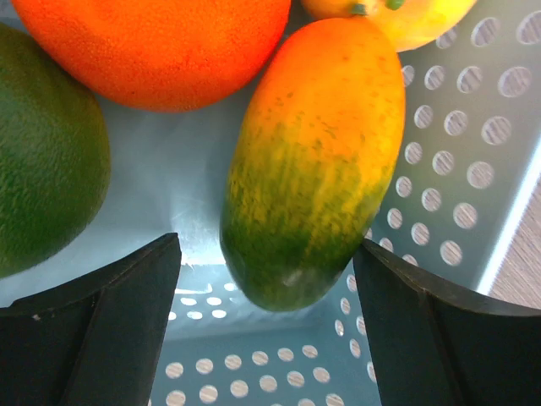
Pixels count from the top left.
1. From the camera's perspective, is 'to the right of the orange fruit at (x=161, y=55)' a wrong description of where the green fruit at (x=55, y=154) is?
Yes.
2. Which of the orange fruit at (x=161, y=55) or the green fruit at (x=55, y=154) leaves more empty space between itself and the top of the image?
The green fruit.
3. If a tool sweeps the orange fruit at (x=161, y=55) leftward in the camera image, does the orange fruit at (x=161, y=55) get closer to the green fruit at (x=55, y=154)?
Yes.
